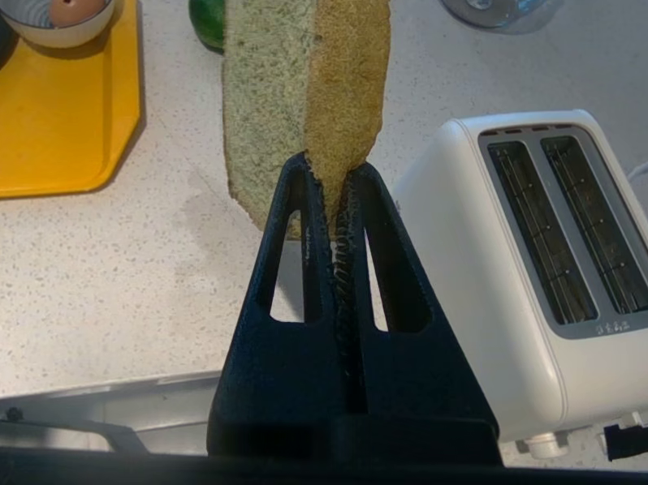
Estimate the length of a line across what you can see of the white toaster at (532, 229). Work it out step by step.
Actual span ≈ 21.2 cm
Edge pixels: (483, 116), (616, 418)
Span in pixels = √((616 − 483)² + (418 − 116)²) = 330 px
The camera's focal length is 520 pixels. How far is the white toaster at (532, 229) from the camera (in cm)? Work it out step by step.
Distance from the camera = focal length × actual span ÷ span in pixels = 520 × 21.2 ÷ 330 = 33.4 cm
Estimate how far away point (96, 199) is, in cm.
49.7
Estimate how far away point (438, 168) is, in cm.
39.7
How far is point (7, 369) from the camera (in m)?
0.423
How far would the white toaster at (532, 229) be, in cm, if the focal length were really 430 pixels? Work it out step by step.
Distance from the camera = focal length × actual span ÷ span in pixels = 430 × 21.2 ÷ 330 = 27.6 cm
